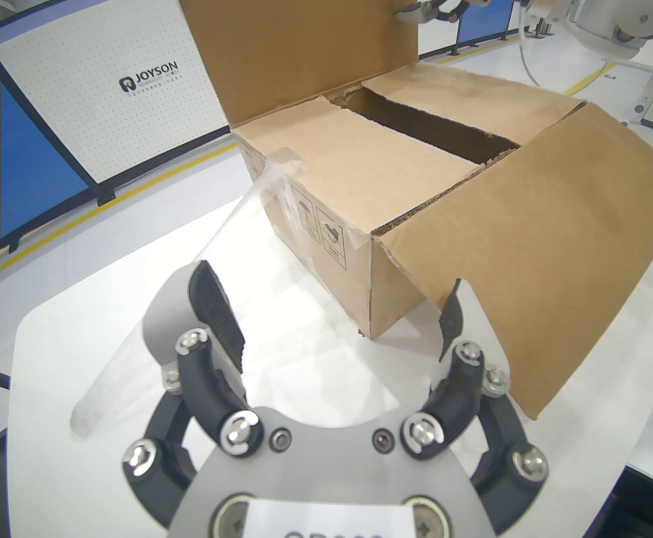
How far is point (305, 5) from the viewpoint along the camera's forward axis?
229 mm

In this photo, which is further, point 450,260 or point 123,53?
point 123,53

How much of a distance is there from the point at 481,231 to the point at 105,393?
16.19 inches

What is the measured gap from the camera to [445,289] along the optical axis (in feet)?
0.412

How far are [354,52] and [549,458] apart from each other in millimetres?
462

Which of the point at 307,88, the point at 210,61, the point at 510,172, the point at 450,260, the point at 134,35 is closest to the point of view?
the point at 450,260

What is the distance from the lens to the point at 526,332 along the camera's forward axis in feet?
0.415

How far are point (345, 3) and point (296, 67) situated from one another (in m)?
0.086

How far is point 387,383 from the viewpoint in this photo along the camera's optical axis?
245 millimetres

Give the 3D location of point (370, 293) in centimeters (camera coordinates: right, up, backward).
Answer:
(3.0, -1.9, -19.2)

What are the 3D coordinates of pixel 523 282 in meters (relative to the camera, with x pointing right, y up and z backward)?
(0.108, -0.008, -0.135)

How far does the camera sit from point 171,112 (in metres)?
1.791

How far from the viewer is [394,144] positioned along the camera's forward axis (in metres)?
0.192

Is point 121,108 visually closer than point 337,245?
No

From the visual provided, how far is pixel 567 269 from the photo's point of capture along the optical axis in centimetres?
14.2

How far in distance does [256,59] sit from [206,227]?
0.888 ft

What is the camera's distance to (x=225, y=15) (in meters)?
0.204

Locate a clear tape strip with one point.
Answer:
(121, 378)
